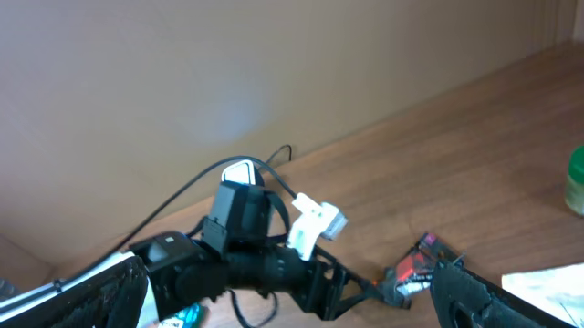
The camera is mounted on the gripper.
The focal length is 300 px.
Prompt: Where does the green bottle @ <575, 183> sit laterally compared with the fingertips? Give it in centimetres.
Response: 35.5 cm to the right.

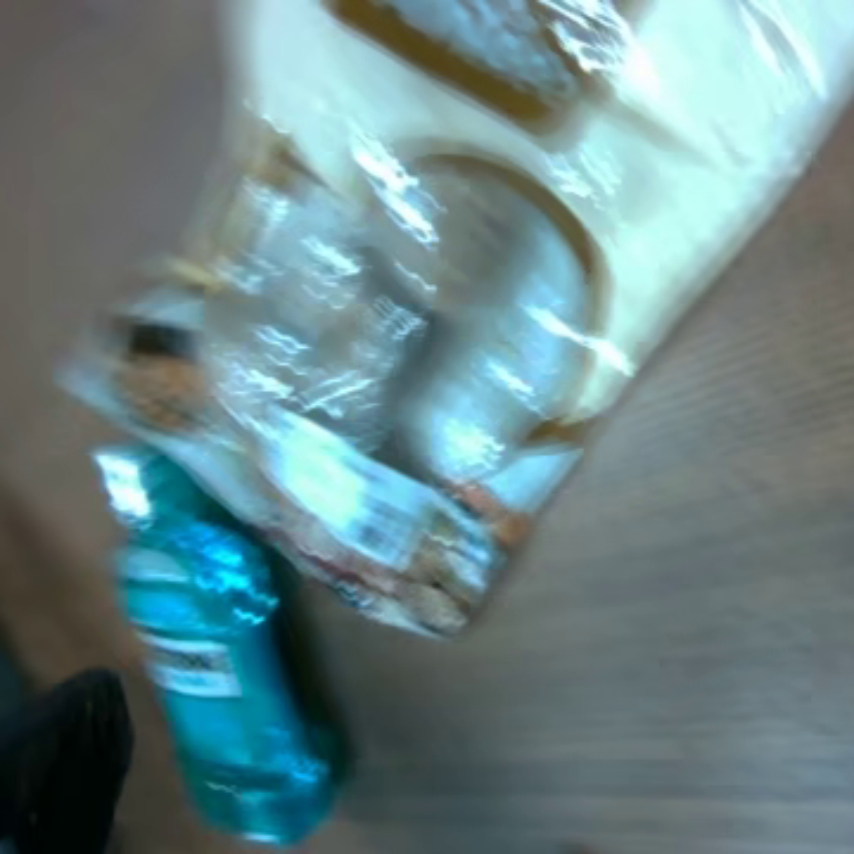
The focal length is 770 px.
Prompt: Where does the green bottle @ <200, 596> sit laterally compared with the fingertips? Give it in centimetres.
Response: 11.3 cm to the left.

